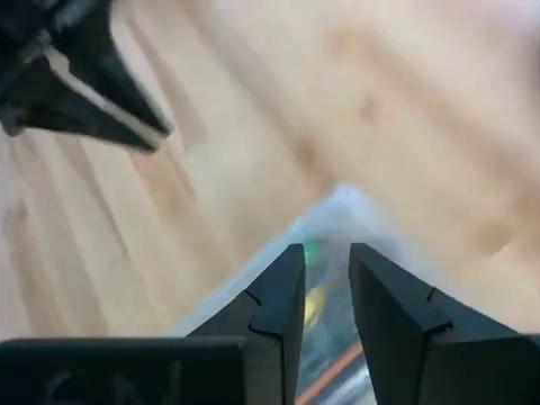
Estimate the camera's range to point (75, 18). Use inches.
7.4 inches.
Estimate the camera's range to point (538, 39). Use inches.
9.9 inches.
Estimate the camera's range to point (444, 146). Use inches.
10.1 inches.
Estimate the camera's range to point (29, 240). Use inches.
15.4 inches.
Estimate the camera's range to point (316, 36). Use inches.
12.7 inches.
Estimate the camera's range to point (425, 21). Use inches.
11.3 inches.
